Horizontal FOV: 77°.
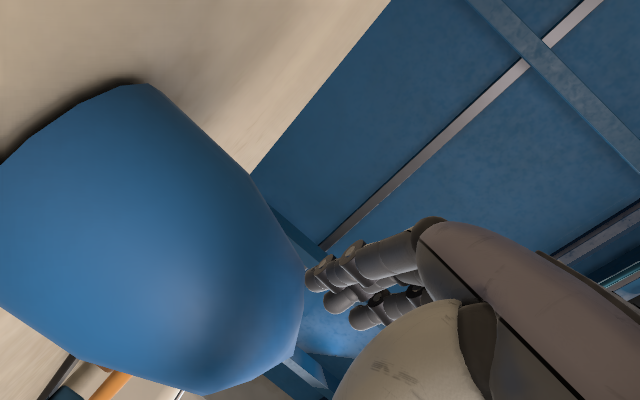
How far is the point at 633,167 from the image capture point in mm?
2039

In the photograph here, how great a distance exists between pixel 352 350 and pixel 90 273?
3.459m

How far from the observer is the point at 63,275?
0.107 metres

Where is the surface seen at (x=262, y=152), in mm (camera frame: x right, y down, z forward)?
(-115, -95, 803)

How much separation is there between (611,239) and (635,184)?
336mm

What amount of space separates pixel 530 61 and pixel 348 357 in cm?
257.8

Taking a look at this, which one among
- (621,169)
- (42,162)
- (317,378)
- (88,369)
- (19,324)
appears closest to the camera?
(42,162)

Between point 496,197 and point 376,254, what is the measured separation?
2571mm

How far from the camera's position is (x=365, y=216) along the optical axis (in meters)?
2.755

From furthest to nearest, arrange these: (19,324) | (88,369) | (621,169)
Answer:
(621,169), (88,369), (19,324)

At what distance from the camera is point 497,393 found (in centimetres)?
6.6

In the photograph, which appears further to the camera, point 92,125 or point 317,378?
point 317,378

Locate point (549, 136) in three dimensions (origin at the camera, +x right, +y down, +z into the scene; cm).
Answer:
(129.0, -35.7, 225.1)

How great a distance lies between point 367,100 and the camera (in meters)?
2.414

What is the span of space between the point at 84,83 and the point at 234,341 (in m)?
0.088

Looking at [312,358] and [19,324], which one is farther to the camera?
[312,358]

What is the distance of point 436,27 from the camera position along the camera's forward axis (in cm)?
215.7

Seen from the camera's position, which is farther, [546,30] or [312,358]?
[312,358]

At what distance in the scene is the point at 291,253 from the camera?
14.7 cm

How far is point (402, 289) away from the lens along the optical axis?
2.939m

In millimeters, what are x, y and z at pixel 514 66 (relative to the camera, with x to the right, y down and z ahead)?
(1025, -704, 2110)

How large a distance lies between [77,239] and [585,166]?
268.3 centimetres

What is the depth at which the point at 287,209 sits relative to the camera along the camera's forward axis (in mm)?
2887
